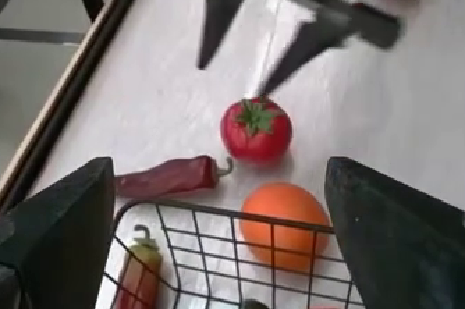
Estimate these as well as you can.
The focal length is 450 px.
Input: To drag a cursor across this photo from the red tomato located at (255, 124) to the red pepper located at (138, 279), which way would you move the mouse, right or left?
Output: Left
Input: Were the photo printed and hung upside down on a wall, which of the red pepper located at (138, 279) or the orange located at (280, 201) would be seen nearer the floor?
Output: The orange
Input: If the red tomato located at (255, 124) is tapped gently on its right side as the camera sees it, so it shifts a bit, are the red pepper located at (138, 279) and the red tomato located at (255, 124) further apart or closer together afterwards?
Output: Closer together
Input: Viewed upside down, would the red pepper located at (138, 279) look lower in the photo than the orange located at (280, 201)?
Output: No
